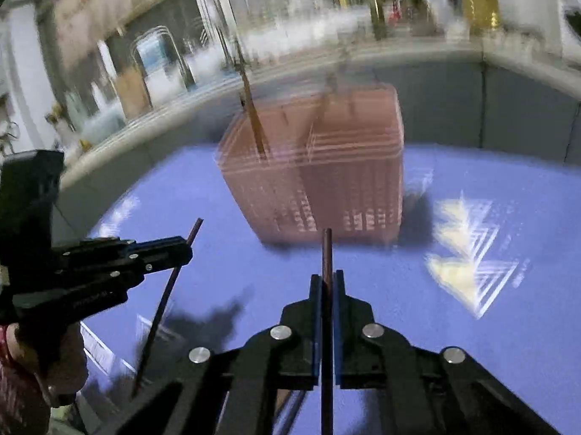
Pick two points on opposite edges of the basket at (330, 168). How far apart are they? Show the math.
Physical span ≈ 15.6 cm
Opposite edges: (310, 96), (310, 242)
Span in the image = 242 - 96 = 146 px
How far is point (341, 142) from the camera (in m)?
0.28
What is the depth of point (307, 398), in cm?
16.1
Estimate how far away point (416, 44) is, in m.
0.61
